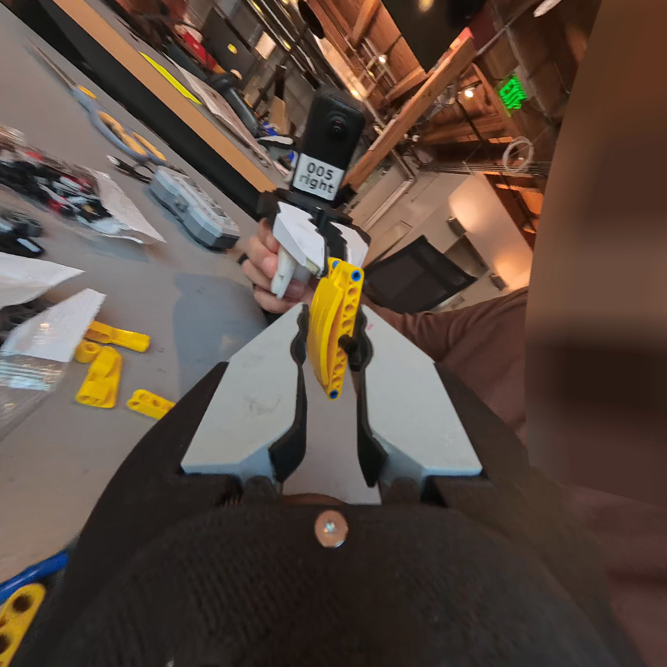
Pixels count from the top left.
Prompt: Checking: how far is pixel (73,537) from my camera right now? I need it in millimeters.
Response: Estimated at 100 millimeters.

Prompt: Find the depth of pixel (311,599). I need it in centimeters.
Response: Close to 4.2 centimeters.

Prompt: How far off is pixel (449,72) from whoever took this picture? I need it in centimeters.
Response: 309.2 centimeters, roughly.

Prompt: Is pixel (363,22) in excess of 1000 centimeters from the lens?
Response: No.

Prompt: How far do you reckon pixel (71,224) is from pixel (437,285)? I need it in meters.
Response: Roughly 1.218 meters in a straight line.

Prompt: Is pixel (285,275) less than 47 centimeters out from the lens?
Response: Yes.

